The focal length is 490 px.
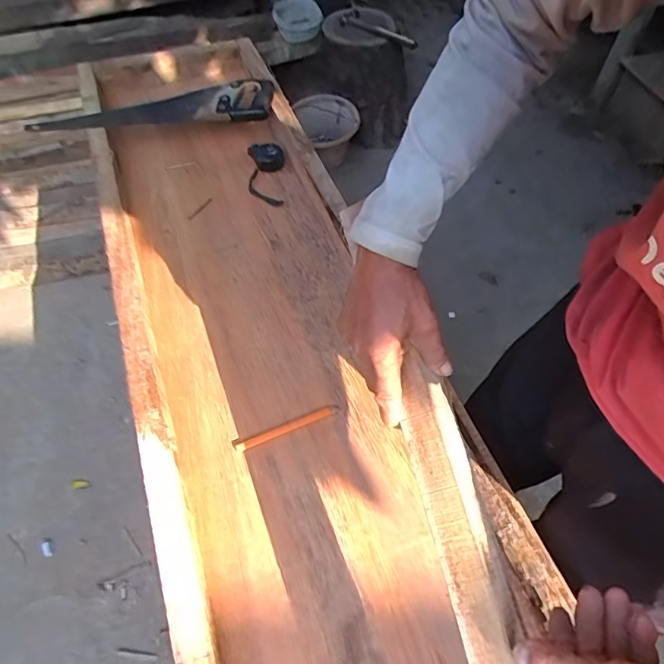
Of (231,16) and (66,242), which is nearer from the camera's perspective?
(66,242)

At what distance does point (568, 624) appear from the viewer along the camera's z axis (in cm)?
39.4

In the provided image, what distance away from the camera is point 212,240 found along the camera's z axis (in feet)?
2.937

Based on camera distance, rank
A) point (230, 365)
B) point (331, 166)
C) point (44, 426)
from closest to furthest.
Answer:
point (230, 365), point (44, 426), point (331, 166)

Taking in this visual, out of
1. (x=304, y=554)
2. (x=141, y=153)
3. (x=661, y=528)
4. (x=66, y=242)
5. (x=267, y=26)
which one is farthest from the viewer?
(x=267, y=26)

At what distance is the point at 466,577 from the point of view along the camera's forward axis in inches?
15.40

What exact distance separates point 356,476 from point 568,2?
21.46 inches

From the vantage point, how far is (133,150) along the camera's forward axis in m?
0.975

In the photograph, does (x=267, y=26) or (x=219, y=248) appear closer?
(x=219, y=248)

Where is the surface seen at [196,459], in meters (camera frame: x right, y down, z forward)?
(-0.184, 0.173, 0.667)

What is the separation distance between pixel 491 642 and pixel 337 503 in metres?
0.291

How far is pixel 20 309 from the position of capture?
1.471 m

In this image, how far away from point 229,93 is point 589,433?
935mm

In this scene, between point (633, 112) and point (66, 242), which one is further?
point (633, 112)

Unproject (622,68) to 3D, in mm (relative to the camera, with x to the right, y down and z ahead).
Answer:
(1035, -937, 1747)

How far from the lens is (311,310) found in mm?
804

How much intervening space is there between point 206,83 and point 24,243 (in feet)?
2.481

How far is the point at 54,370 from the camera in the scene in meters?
1.349

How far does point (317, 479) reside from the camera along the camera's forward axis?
0.654m

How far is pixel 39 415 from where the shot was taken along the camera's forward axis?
1.267 meters

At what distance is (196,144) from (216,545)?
0.769m

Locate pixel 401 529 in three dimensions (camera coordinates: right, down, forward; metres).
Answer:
(0.088, 0.250, 0.619)

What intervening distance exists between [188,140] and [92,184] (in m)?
0.684
